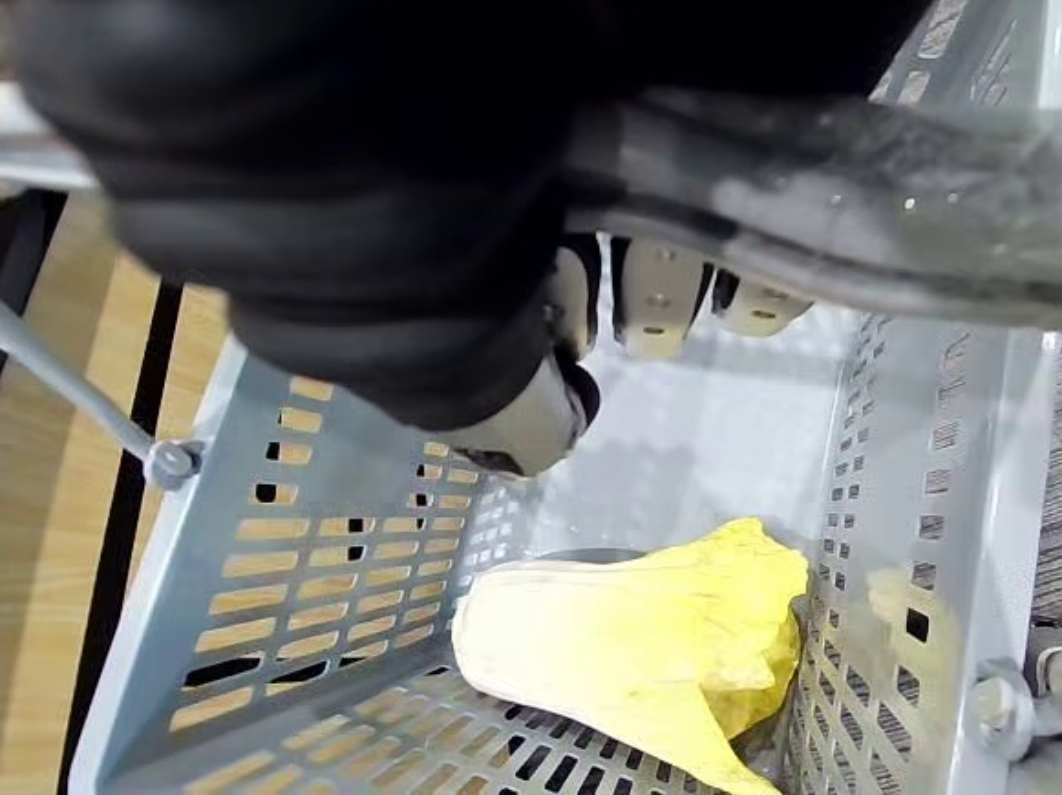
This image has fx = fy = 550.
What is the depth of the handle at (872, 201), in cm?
5.1
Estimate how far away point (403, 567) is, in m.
0.305
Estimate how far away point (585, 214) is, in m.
0.061
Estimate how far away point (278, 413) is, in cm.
20.8
